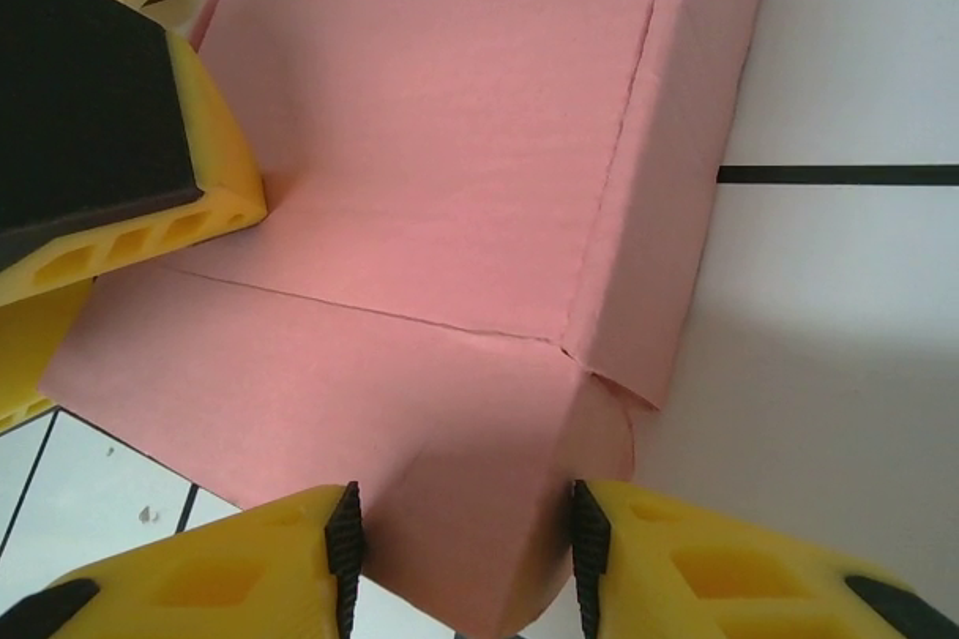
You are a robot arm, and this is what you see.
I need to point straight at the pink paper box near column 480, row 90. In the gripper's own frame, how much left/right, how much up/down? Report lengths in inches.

0.1 in to the right, 2.1 in up.

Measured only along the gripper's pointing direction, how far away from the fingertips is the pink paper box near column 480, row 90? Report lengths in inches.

Roughly 2.0 in.

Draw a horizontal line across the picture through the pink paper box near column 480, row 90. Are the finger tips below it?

Yes.

